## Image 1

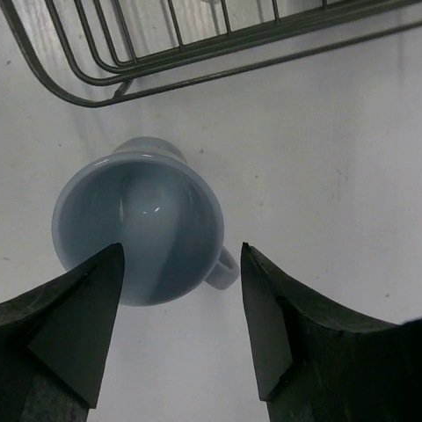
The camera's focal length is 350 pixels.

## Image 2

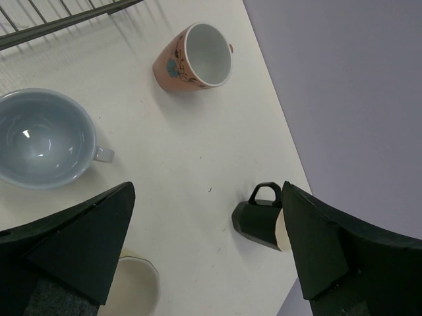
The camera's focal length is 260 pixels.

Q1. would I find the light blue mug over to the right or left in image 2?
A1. left

